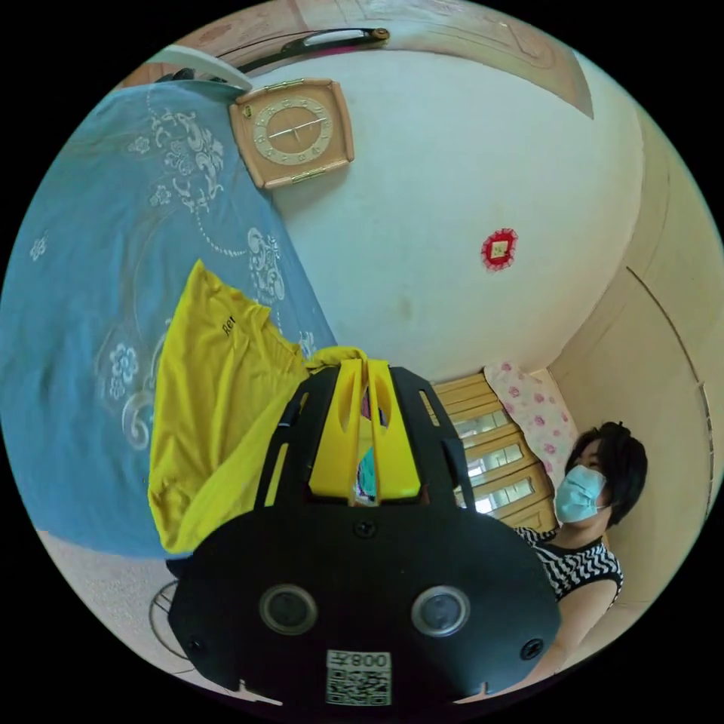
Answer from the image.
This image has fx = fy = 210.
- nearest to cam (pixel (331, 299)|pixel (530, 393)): Pixel (331, 299).
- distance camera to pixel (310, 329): 1.21 m.
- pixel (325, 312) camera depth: 1.67 m.
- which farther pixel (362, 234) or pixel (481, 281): Pixel (481, 281).
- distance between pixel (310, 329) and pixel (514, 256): 1.75 m.
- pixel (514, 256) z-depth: 1.36 m.
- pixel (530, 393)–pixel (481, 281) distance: 2.16 m.
